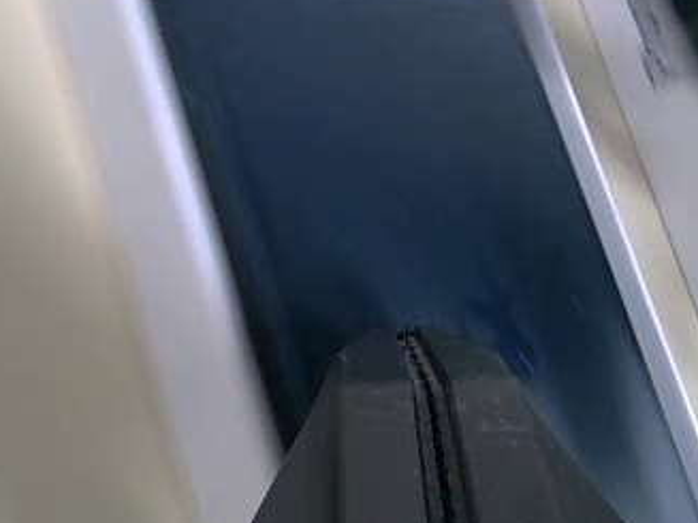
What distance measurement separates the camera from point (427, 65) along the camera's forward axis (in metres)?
0.14

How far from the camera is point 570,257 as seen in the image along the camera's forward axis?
141 millimetres

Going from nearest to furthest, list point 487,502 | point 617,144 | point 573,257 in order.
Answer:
point 487,502 → point 573,257 → point 617,144

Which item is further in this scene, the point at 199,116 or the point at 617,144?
the point at 617,144

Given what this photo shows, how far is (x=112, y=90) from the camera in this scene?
0.349ft

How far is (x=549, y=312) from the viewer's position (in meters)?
0.13

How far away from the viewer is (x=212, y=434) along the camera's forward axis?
0.325 ft

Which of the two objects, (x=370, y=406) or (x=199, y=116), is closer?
(x=370, y=406)

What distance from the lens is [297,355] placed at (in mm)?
101

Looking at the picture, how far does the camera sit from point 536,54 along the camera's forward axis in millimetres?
161

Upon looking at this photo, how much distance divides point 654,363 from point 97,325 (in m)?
0.10

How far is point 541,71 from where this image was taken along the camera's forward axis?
0.16 metres

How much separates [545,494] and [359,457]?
15 mm

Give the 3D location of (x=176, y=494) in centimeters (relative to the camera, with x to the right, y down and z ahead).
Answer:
(-2.2, 3.0, 10.7)

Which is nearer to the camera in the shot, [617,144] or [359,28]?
[359,28]

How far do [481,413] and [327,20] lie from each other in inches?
2.88

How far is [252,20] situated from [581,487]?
0.08 metres

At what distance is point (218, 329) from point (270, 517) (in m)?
0.03

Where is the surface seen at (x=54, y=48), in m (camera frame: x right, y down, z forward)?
(-0.041, -0.030, 0.116)

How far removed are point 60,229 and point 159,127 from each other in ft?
0.07

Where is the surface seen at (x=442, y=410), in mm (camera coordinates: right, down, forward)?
(8, 13, 74)

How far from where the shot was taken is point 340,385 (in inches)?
3.13

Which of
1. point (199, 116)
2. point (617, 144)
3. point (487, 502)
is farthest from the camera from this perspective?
point (617, 144)
